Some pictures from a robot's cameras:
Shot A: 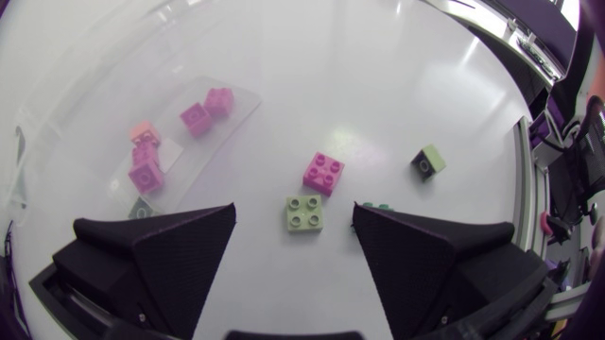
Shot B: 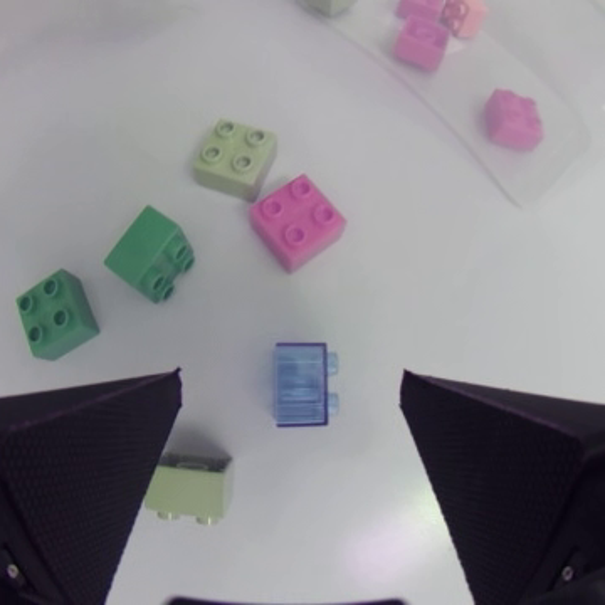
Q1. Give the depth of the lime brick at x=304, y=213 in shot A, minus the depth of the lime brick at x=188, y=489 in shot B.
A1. 6.4 cm

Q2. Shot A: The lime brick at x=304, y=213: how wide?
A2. 3.1 cm

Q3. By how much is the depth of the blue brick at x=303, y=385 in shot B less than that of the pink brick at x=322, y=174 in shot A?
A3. 6.7 cm

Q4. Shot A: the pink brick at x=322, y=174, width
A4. 3.1 cm

